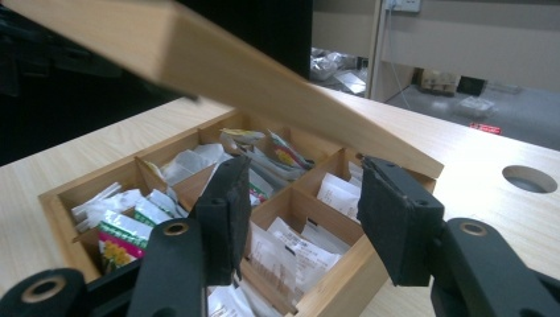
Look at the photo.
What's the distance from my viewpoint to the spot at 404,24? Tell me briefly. The spot at 404,24 sits about 4.7 feet away.
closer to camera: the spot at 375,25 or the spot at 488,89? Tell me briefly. The nearer one is the spot at 375,25.
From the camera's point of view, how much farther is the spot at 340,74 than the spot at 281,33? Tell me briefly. Something like 3.0 feet.
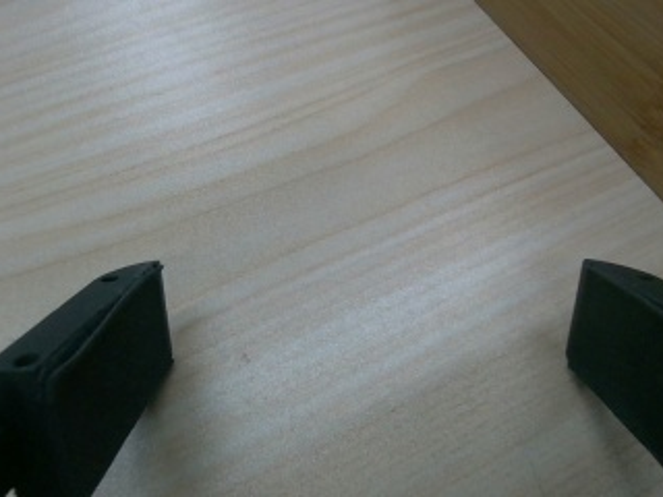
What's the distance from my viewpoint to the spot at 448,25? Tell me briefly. The spot at 448,25 sits about 0.5 feet away.
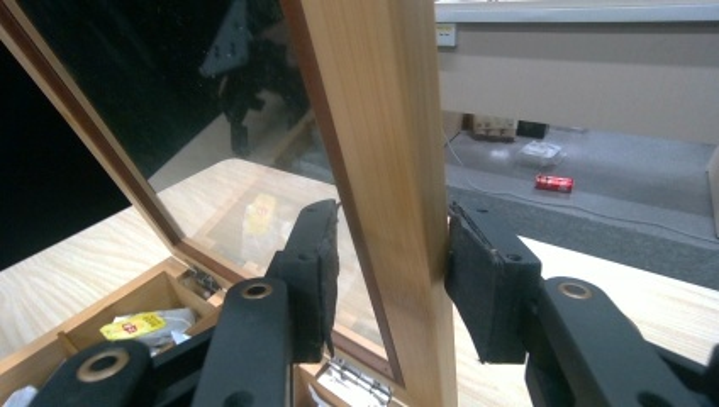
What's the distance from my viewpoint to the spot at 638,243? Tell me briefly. The spot at 638,243 sits about 4.2 feet away.
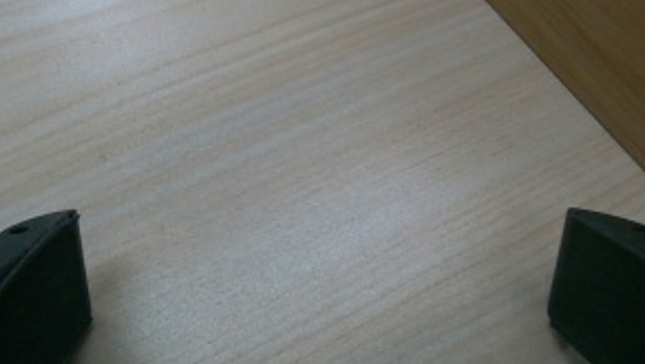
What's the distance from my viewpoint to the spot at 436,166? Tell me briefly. The spot at 436,166 sits about 0.4 feet away.
